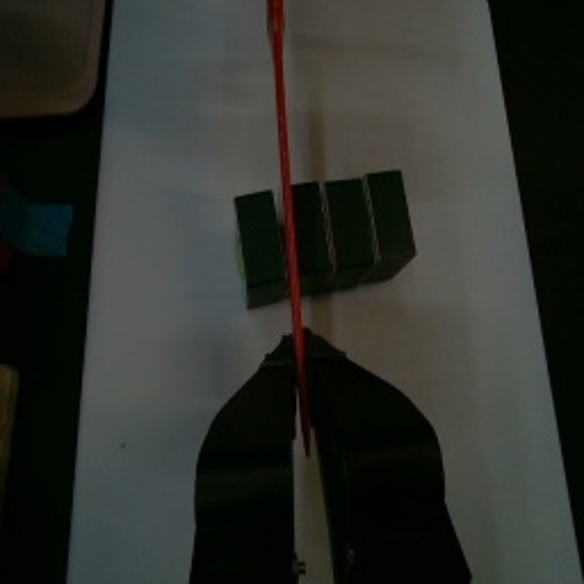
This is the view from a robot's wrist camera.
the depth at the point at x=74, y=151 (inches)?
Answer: 8.1
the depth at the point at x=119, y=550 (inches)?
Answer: 6.4
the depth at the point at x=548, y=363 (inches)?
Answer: 7.7
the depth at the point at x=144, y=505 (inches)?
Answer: 6.5
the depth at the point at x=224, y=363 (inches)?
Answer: 7.2
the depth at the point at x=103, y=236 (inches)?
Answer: 7.6
